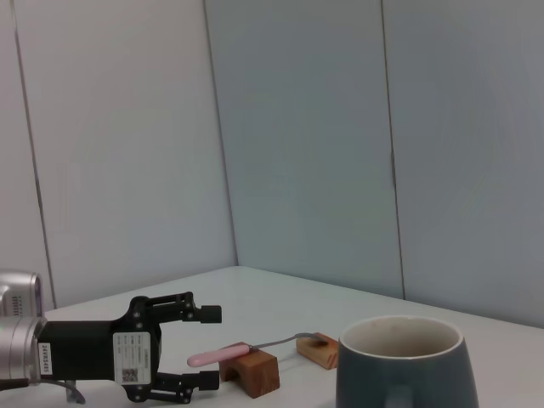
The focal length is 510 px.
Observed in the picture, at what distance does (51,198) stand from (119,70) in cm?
24.9

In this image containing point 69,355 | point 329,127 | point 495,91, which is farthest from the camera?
point 329,127

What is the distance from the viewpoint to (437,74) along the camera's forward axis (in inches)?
23.60

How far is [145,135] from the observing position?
92.9cm

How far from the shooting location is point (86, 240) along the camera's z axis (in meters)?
0.88

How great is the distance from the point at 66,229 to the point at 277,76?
17.00 inches

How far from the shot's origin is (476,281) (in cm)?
60.0

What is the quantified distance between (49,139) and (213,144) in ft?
0.95

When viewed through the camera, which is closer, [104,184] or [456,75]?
[456,75]

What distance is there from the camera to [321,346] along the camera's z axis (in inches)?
20.35

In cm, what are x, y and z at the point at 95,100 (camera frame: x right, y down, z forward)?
(-31.0, -17.8, 88.3)

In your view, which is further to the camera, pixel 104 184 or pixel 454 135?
pixel 104 184

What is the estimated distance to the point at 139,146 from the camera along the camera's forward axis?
3.031 ft

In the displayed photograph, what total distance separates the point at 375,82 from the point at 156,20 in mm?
467

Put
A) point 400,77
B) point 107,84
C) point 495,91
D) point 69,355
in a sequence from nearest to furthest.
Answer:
point 69,355 → point 495,91 → point 400,77 → point 107,84

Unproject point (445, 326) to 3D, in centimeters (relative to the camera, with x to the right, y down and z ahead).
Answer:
(11.0, 8.0, 34.1)

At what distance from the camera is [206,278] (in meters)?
0.94

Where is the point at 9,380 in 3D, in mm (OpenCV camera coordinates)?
(-207, 135, 400)

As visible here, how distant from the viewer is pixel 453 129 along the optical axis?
0.59 meters

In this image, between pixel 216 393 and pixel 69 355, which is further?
pixel 216 393

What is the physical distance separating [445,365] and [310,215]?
53.0 cm

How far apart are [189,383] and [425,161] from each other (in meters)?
0.38

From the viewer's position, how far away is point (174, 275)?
0.96m
